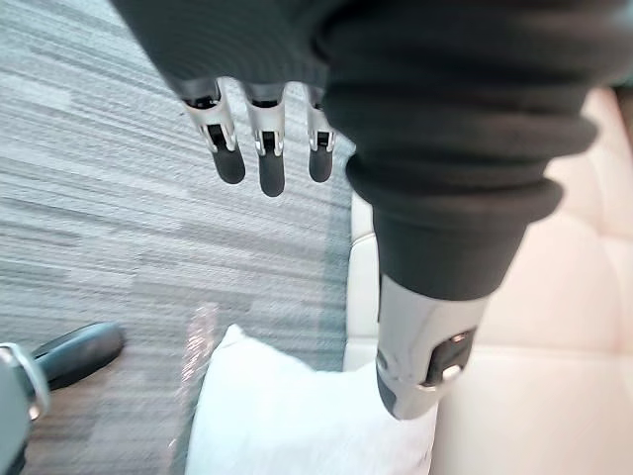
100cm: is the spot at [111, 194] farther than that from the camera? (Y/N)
N
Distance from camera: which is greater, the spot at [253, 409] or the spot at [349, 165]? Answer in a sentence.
That's the spot at [253, 409].
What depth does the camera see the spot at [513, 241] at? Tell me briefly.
About 6.0cm.
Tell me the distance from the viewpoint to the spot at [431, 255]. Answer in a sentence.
It's roughly 6.2cm from the lens.
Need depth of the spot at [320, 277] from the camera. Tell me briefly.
63.2cm.
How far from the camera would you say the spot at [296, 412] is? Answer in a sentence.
It's roughly 33.6cm from the lens.
